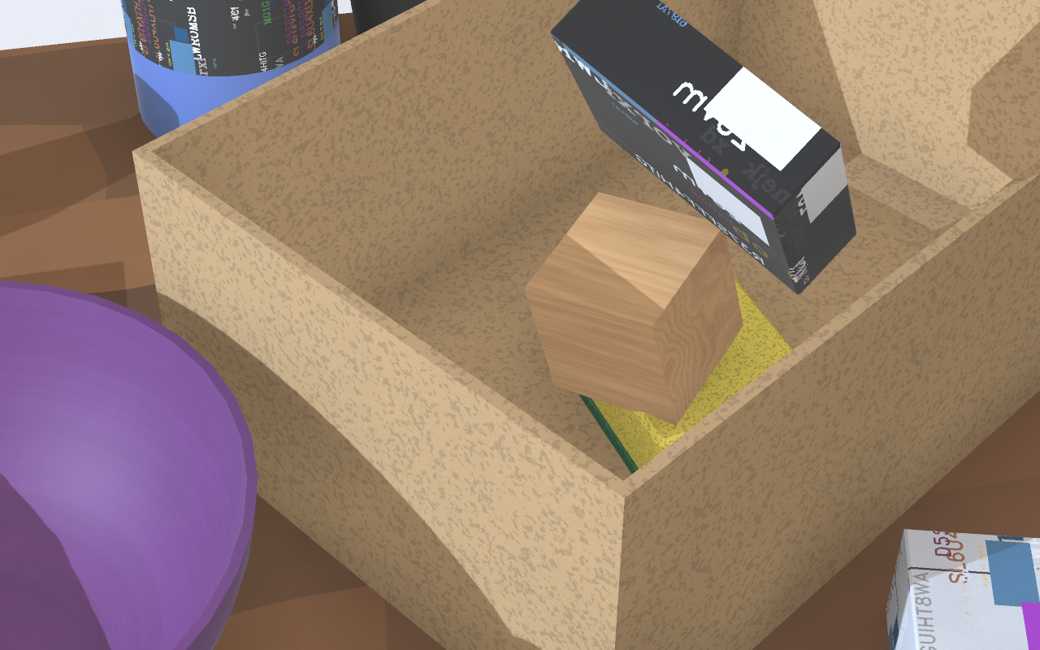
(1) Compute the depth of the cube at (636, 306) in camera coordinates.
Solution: The cube at (636, 306) sits about 53.9 centimetres away.
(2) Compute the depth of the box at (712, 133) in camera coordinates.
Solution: The box at (712, 133) sits about 48.5 centimetres away.
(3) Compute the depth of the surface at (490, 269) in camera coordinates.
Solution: The surface at (490, 269) sits about 67.1 centimetres away.
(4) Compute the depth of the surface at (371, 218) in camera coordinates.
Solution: The surface at (371, 218) sits about 62.3 centimetres away.
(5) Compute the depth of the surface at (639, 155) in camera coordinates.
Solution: The surface at (639, 155) sits about 55.8 centimetres away.
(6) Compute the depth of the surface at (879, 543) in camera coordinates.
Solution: The surface at (879, 543) sits about 57.3 centimetres away.
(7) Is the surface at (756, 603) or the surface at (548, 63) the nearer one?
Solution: The surface at (756, 603), I think.
